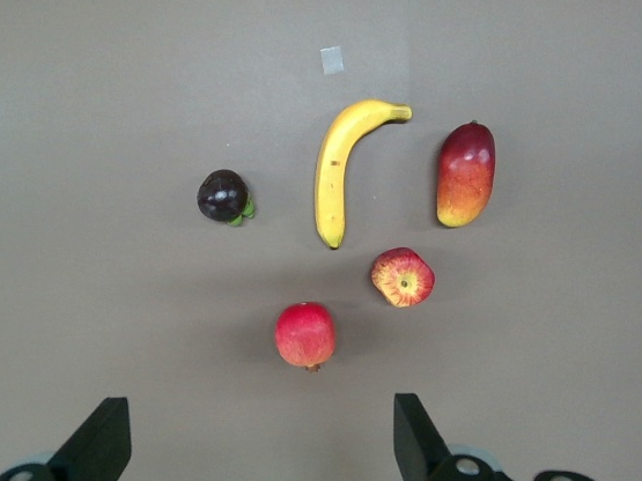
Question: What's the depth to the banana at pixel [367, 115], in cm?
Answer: 51.8

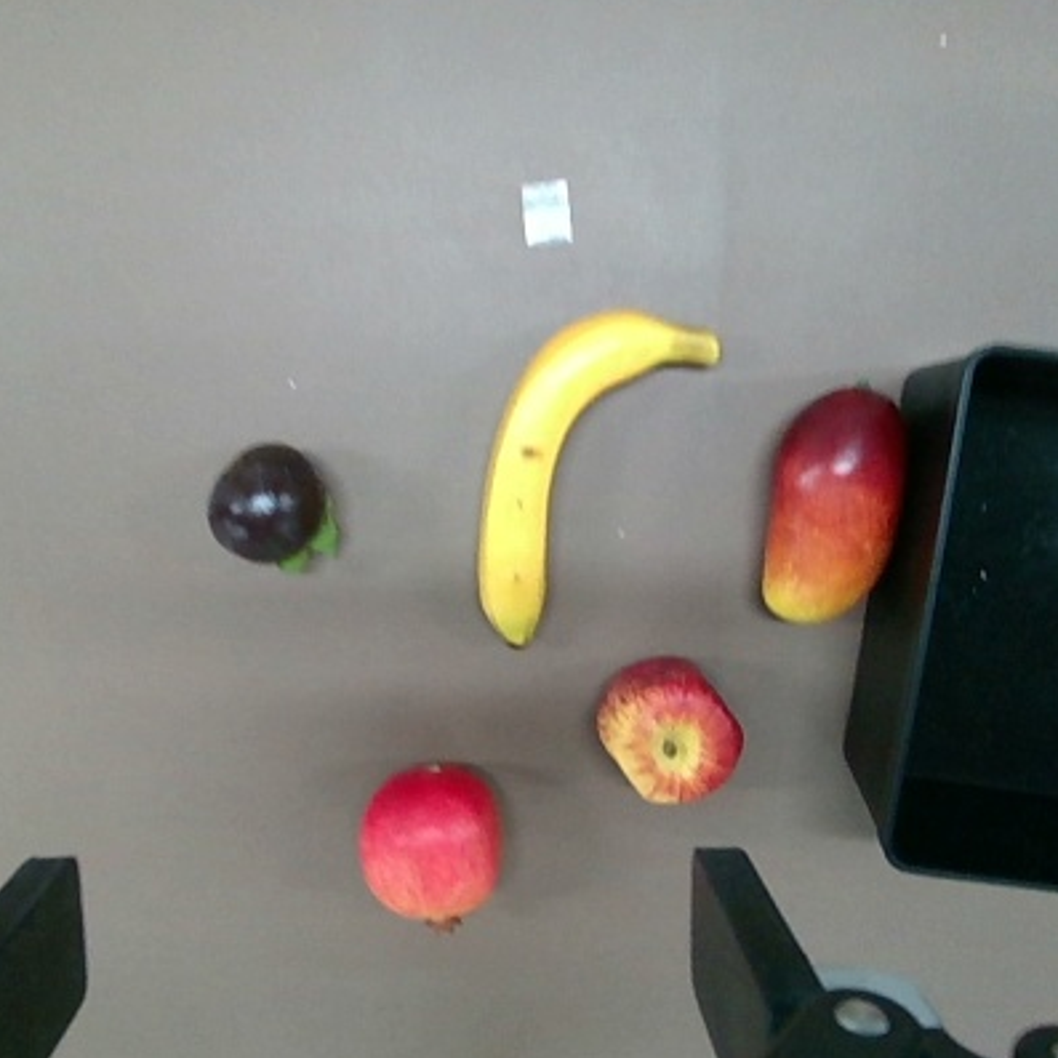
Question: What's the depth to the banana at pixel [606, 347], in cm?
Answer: 51.4

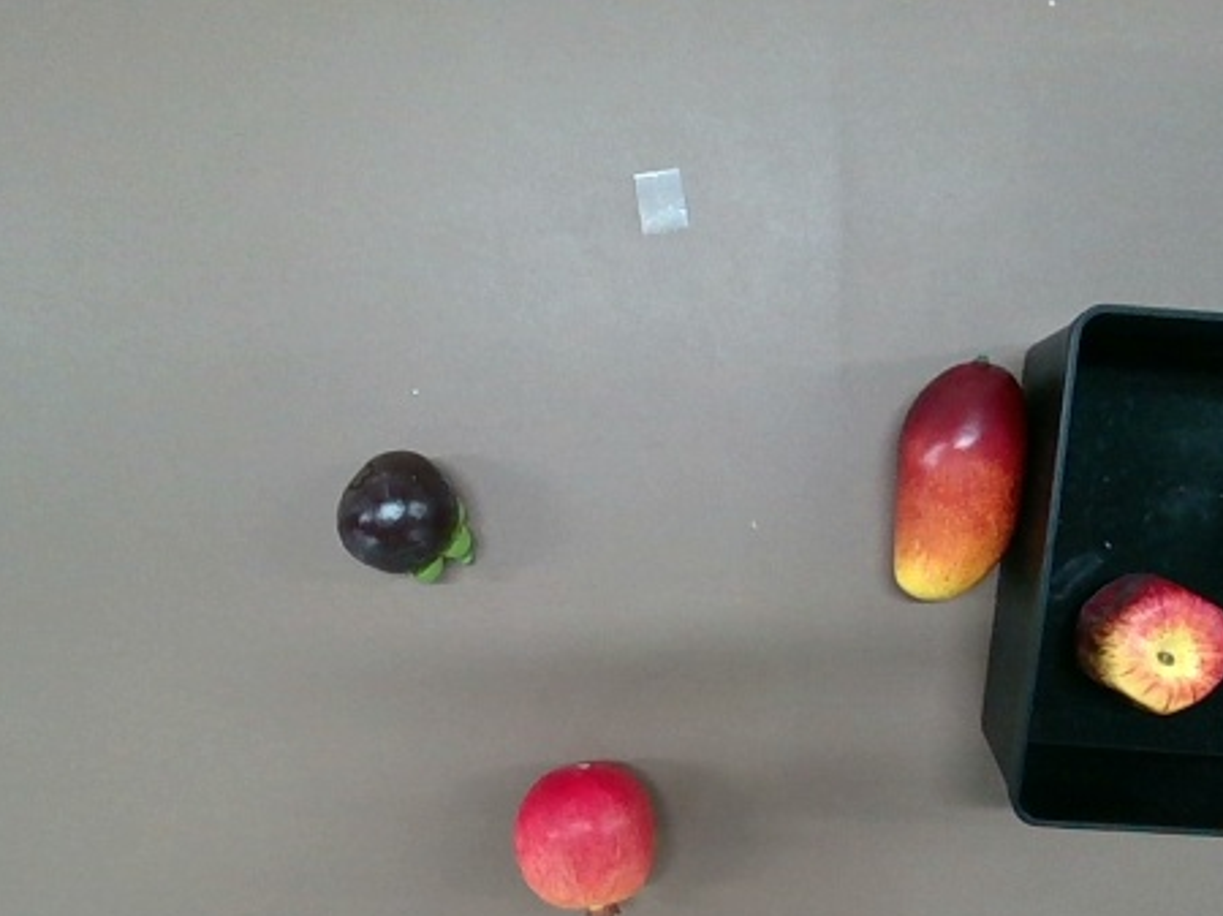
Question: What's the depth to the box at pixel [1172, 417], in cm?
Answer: 56.0

